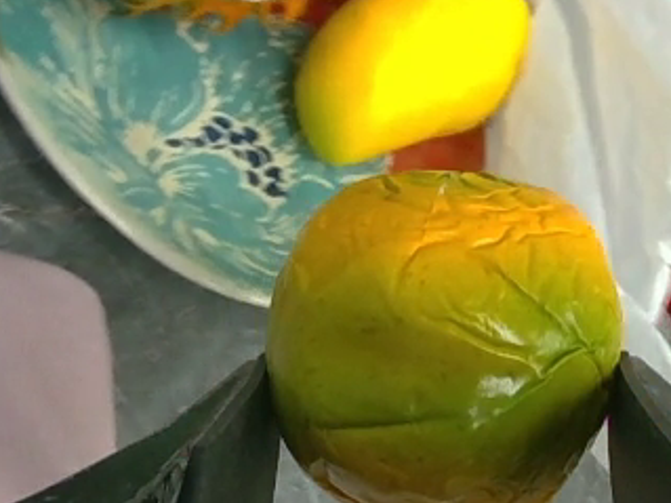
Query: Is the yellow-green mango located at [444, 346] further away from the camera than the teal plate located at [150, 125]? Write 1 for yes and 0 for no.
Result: 0
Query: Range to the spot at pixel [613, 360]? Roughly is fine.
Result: About 0.13 meters from the camera.
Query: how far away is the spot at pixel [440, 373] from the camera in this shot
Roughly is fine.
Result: 0.12 meters from the camera.
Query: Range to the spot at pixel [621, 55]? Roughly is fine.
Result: It's about 0.31 meters away.
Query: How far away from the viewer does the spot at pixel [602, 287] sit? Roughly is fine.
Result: Approximately 0.13 meters.
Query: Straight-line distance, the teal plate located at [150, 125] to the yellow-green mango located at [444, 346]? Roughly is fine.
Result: Best guess: 0.19 meters.
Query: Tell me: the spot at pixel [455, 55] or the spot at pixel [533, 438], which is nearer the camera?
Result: Looks like the spot at pixel [533, 438].
